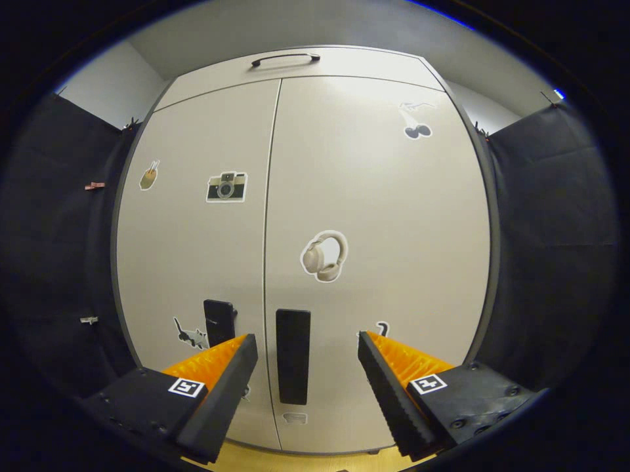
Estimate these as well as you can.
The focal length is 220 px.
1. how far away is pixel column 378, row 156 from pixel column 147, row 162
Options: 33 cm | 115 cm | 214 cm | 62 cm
33 cm
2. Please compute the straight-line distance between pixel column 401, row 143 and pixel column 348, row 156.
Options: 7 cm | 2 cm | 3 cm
7 cm
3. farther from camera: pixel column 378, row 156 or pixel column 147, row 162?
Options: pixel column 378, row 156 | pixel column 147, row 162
pixel column 147, row 162
